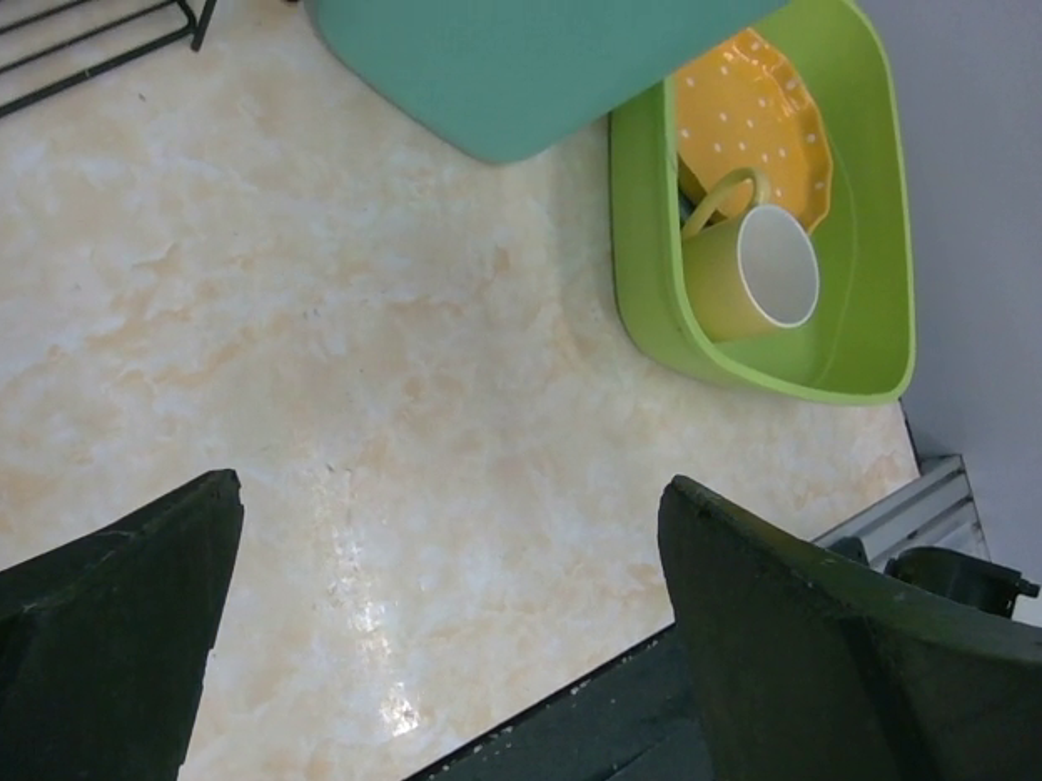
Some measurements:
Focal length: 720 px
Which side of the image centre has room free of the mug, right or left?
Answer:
Left.
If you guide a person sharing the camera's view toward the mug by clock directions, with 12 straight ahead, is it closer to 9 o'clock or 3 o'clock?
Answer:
3 o'clock.
